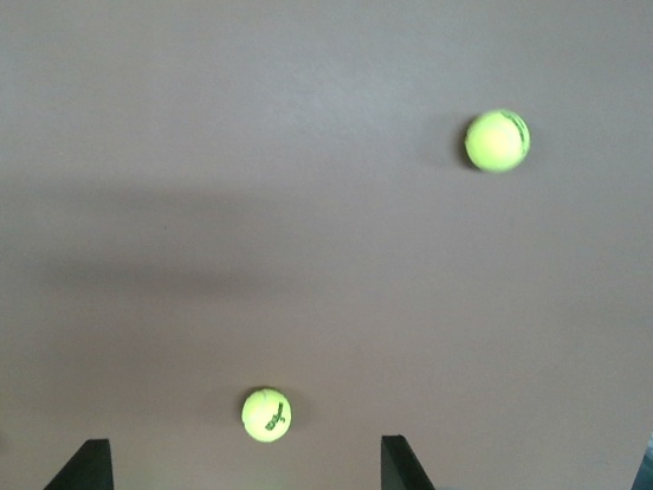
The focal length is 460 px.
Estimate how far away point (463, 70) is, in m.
0.53
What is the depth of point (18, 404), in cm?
66.2
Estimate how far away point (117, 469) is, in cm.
69.7
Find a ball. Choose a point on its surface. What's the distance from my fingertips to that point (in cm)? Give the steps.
Where the fingertips would meet: pixel (247, 443), depth ≈ 16.4 cm
Ball: pixel (496, 141), depth ≈ 50.6 cm
Ahead = object depth − fingertip depth = 50.6 − 16.4 = 34.2 cm
Right of the fingertips ≈ 25.4 cm
Down from the fingertips ≈ -21.0 cm
Distance = √(ahead² + right² + down²) = √(34.2² + 25.4² + (-21.0)²) = 47.5 cm
